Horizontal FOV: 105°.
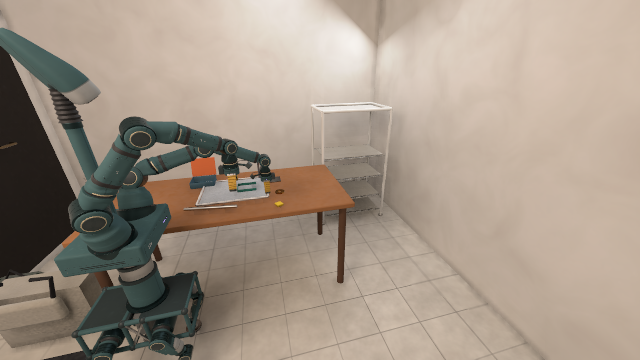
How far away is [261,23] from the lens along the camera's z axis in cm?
261.9

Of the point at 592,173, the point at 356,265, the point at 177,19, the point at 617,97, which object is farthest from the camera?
the point at 177,19

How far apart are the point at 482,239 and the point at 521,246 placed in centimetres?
28.7

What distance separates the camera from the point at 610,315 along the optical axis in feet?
3.844

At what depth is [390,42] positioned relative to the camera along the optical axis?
2726mm

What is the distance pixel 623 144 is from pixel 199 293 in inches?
90.65

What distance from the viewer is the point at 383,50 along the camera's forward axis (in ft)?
9.467

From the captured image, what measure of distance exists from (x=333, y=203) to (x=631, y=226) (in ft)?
4.629

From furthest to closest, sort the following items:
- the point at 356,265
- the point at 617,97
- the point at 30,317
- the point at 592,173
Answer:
the point at 356,265
the point at 30,317
the point at 592,173
the point at 617,97

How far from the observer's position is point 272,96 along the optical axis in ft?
9.620

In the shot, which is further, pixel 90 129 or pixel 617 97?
pixel 90 129

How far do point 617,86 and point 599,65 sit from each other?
0.411 ft

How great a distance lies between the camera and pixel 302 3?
8.662ft

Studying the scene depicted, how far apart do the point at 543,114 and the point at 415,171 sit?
1.241m

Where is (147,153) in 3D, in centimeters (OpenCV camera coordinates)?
(-199.1, -30.6, 283.8)

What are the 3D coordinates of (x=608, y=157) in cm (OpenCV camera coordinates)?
(131.2, -10.2, 111.9)

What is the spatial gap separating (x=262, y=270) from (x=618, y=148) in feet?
7.617

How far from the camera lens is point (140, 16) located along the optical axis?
7.729 feet

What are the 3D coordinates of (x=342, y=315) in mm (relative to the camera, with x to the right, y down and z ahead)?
(162, 973, 1767)

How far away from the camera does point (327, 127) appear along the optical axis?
3252 mm

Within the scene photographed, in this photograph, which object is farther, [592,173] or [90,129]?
[90,129]

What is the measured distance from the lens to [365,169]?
2927 millimetres
